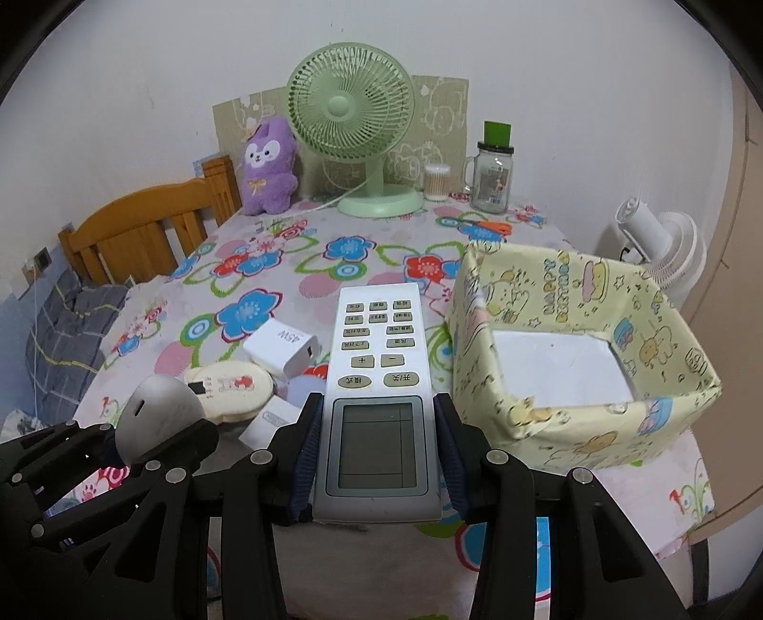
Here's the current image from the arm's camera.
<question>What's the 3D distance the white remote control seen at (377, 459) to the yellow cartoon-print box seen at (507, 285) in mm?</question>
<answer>It comes to 194 mm.</answer>
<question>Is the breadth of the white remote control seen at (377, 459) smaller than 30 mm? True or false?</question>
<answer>False.</answer>
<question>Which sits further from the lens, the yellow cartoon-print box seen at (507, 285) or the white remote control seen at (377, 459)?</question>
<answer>The yellow cartoon-print box is more distant.</answer>
